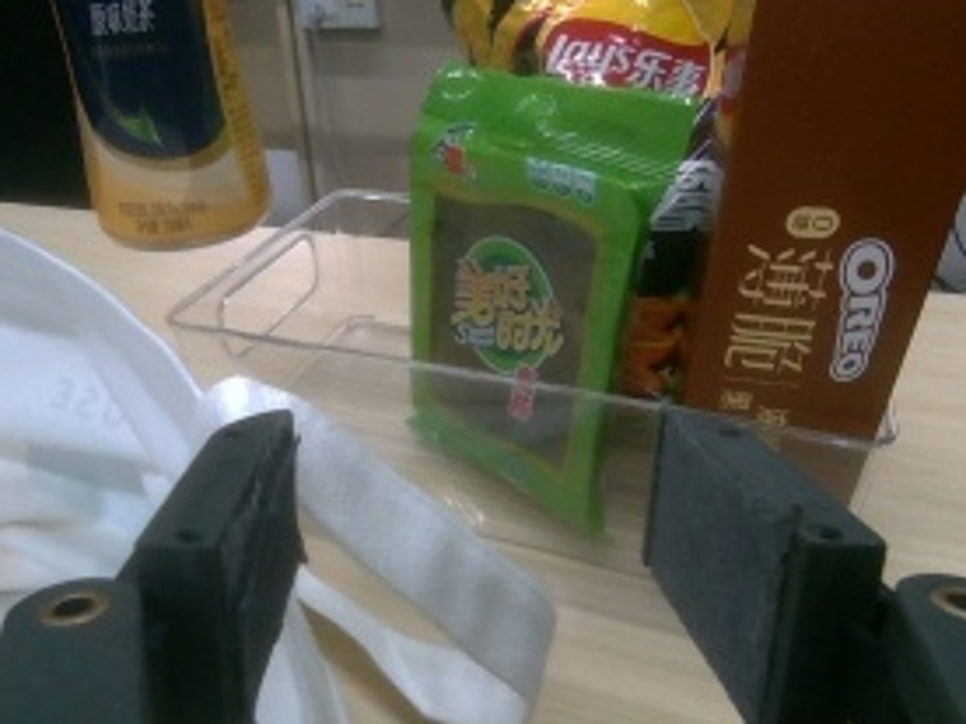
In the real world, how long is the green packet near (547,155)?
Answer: I make the green packet near (547,155) about 14 centimetres.
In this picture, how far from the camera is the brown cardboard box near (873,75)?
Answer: The depth is 17 centimetres.
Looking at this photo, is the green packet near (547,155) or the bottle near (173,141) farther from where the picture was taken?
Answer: The green packet is the farther one.
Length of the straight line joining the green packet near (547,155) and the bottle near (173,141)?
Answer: About 11 centimetres apart.
